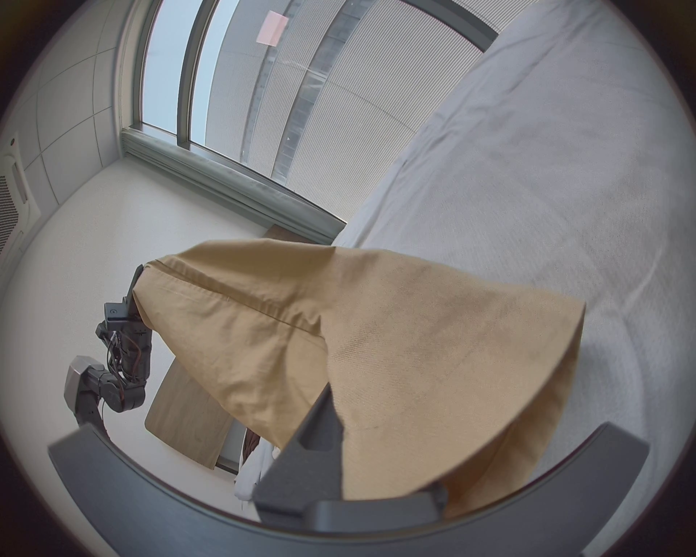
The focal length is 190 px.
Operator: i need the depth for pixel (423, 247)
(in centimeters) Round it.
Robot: 21 cm
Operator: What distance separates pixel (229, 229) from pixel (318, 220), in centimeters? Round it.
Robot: 69 cm
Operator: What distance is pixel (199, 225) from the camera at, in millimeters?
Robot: 1134 mm
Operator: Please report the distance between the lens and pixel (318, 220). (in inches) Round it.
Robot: 49 in
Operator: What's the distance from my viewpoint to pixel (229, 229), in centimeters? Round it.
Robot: 125 cm
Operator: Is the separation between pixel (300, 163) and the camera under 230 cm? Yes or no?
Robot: yes
